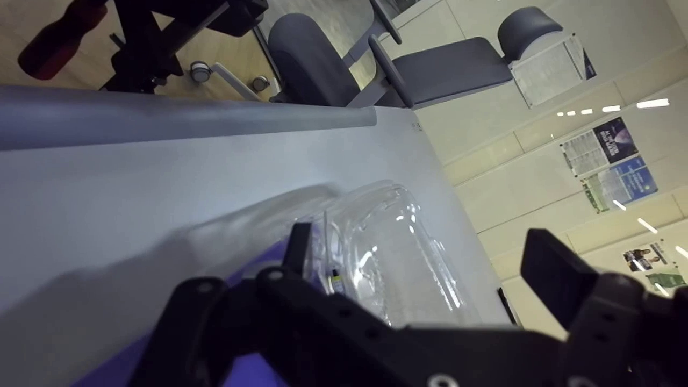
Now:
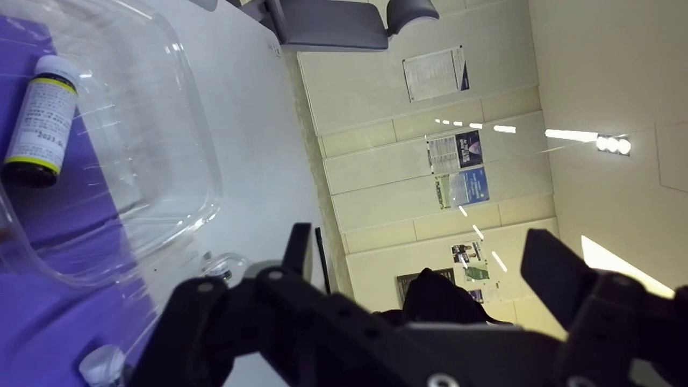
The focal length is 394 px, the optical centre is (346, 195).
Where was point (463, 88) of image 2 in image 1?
[589, 76]
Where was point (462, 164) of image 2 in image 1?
[611, 159]
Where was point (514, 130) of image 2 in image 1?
[666, 102]
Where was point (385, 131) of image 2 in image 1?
[509, 145]
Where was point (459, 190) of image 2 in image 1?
[615, 188]
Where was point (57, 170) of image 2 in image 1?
hidden
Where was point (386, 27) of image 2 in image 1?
[502, 54]
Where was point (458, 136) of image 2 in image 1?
[597, 129]
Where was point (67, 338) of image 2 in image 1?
out of view
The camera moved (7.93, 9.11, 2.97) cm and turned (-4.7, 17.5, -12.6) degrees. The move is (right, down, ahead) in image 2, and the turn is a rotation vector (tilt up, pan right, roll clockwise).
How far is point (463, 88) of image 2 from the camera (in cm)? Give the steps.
Match in image 1: (589, 76)
Lens distortion: small
Corrected for the turn = (589, 76) rotated by (4.7, -17.5, 12.6) degrees = (470, 96)
Shift in y = 96 - 88 = 8 px, too small to triangulate
Depth ≈ 468.8 cm
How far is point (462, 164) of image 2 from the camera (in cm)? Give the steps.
Match in image 1: (611, 159)
Lens distortion: small
Corrected for the turn = (611, 159) rotated by (4.7, -17.5, 12.6) degrees = (468, 172)
Shift in y = 172 - 164 = 8 px, too small to triangulate
Depth ≈ 484.2 cm
